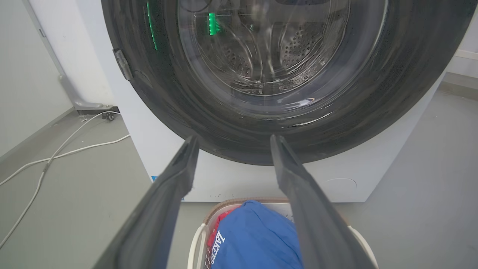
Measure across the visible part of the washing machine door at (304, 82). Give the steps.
Actual size ≈ 46.7 cm
Edges: (130, 82), (433, 82)
Size in pixels = 433 − 130 = 303 px
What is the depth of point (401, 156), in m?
0.698
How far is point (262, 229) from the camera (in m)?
0.364
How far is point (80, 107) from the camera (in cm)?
98.9
